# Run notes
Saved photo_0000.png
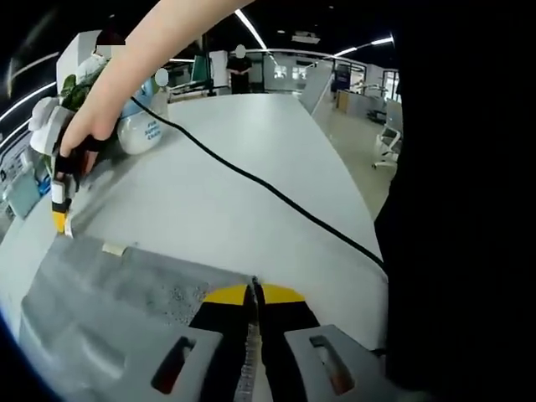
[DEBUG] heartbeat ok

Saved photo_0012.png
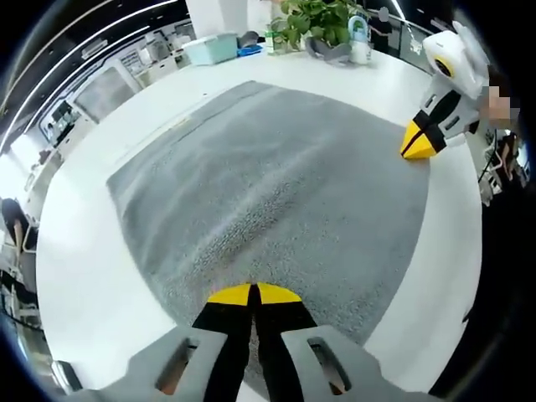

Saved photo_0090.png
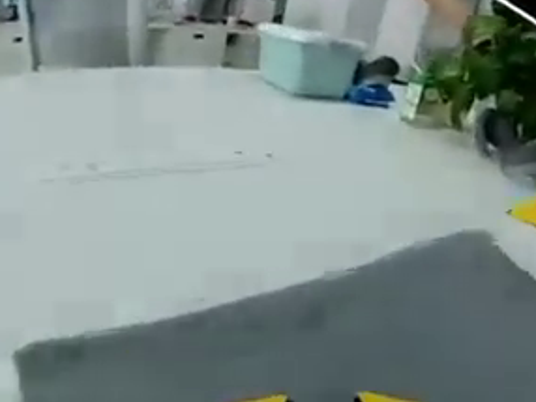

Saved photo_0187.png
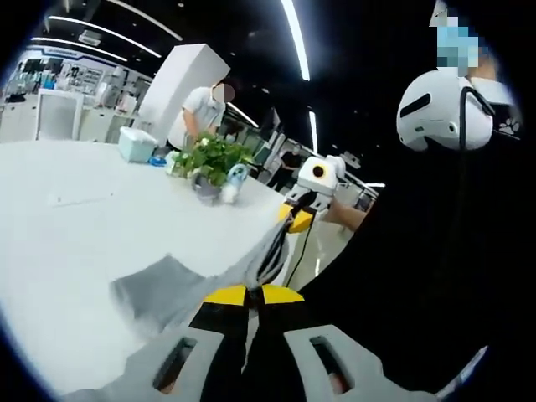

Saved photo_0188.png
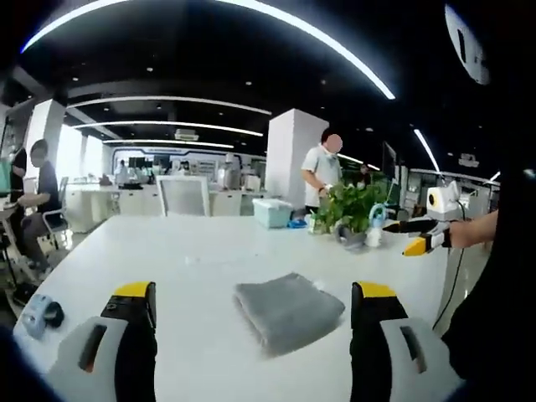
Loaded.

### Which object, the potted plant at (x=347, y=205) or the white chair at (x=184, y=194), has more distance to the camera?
white chair

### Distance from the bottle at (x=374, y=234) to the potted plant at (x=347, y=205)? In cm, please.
19.5

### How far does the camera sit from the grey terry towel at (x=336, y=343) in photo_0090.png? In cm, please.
21.1

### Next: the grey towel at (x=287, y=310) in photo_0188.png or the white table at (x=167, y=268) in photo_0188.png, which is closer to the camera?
grey towel

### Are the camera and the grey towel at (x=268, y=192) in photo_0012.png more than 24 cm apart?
No

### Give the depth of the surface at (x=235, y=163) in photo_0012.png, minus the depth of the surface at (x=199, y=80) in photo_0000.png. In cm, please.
-100.5

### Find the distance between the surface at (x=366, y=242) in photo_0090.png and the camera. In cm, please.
31.8

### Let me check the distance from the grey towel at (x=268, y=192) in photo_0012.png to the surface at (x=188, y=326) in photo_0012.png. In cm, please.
13.1

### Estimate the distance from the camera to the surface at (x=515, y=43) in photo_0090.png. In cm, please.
58.9

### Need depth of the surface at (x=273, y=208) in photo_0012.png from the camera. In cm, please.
14.7

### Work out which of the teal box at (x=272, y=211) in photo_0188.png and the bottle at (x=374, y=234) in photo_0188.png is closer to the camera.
bottle

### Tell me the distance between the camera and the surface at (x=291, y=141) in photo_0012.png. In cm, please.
19.2

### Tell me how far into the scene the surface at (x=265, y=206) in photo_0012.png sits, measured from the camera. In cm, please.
14.9

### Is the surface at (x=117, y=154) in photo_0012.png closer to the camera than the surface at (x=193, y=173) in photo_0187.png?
Yes

